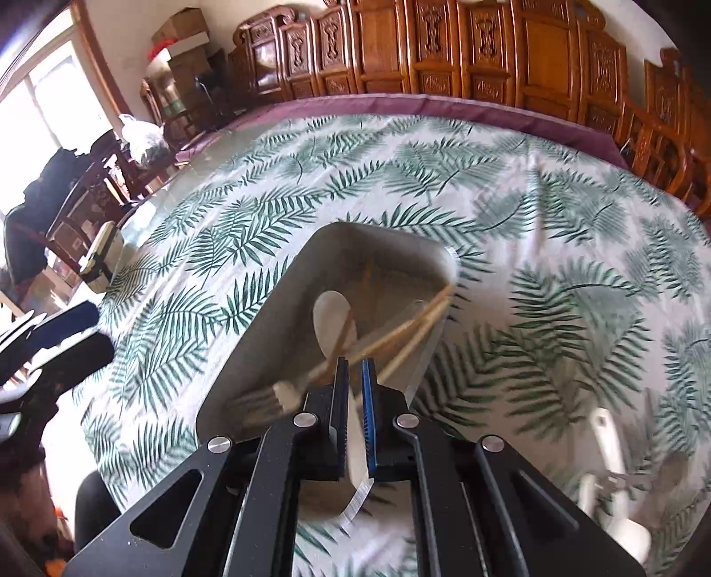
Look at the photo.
Operator: What is the distance between the camera and point (440, 112)?
Options: 361 mm | 718 mm
Robot: 718 mm
Operator: Is point (239, 424) out past 270 mm from the camera?
Options: No | Yes
Robot: No
Operator: What is the depth value of point (562, 206)?
Options: 162 mm | 415 mm | 259 mm | 664 mm
Robot: 259 mm
Operator: For this image, determine the depth of point (336, 405).
Options: 47 mm | 168 mm | 25 mm | 89 mm
Robot: 89 mm
Operator: Is point (329, 182) less than 200 mm from the camera?
Options: Yes | No
Robot: No
Operator: between point (185, 327) and point (181, 105) which is further from camera
Options: point (181, 105) | point (185, 327)
Robot: point (181, 105)
Operator: Not the pixel distance, the real one: how far is point (329, 182) from point (440, 112)?
Options: 1309 mm | 658 mm | 330 mm
Robot: 658 mm
